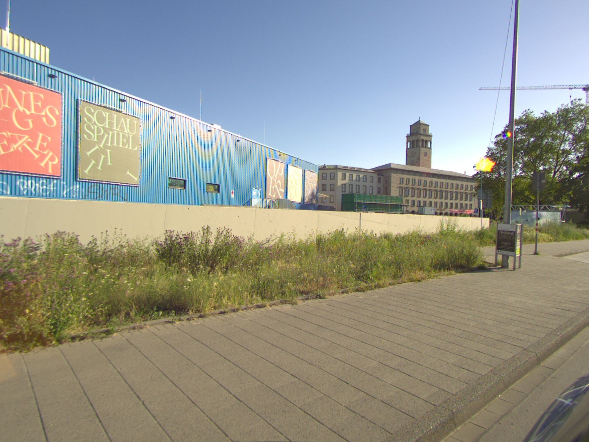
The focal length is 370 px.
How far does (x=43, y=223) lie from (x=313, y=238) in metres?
6.94

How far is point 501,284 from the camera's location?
26.1ft

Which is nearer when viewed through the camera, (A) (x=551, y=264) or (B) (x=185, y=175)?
(A) (x=551, y=264)

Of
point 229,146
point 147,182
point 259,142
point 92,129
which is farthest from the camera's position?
point 259,142

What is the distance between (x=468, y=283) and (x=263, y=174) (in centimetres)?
3225

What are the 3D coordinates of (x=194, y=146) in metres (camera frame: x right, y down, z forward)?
(-7.98, -5.71, 28.57)

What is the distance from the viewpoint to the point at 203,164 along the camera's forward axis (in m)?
29.6

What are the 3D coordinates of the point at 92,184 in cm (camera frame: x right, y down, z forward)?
(-1178, -202, 2058)

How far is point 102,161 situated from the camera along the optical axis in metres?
21.1

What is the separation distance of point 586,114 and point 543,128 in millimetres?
7109

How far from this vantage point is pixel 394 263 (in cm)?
871

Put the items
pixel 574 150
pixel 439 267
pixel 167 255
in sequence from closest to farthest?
pixel 167 255, pixel 439 267, pixel 574 150

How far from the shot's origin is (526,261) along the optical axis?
12.0m

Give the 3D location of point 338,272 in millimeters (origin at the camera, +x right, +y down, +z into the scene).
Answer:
(888, 1008, 7589)

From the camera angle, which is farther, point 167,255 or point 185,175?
point 185,175

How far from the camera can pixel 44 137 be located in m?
18.0

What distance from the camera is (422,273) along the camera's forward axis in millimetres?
8476

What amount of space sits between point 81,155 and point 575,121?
77.6 meters

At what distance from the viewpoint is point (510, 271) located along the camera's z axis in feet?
32.4

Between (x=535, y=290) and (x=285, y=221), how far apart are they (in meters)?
6.35

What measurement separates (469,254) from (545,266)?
2.72 meters

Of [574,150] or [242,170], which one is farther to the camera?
[574,150]

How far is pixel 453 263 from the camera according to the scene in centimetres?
1035
